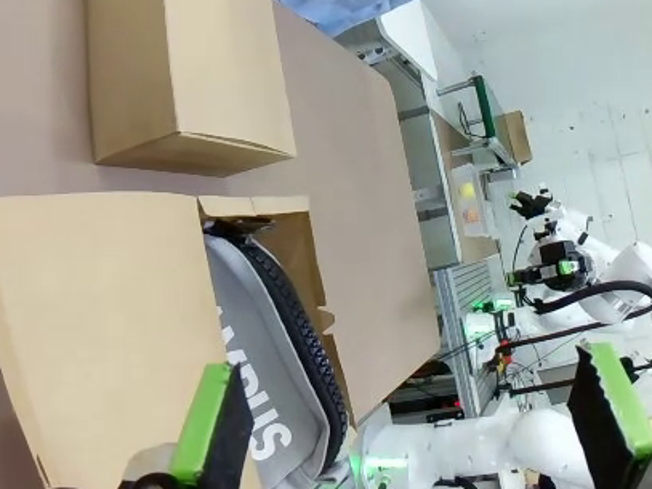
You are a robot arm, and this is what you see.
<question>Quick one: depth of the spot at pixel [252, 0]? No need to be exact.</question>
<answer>50cm.</answer>
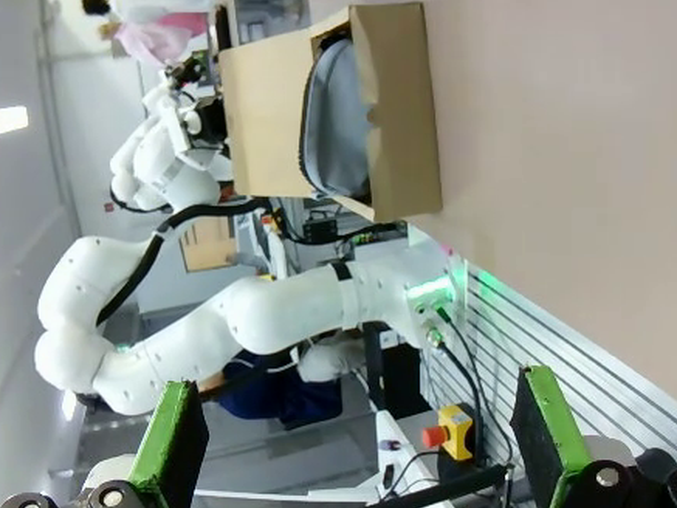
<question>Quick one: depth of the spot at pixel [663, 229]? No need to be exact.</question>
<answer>32cm.</answer>
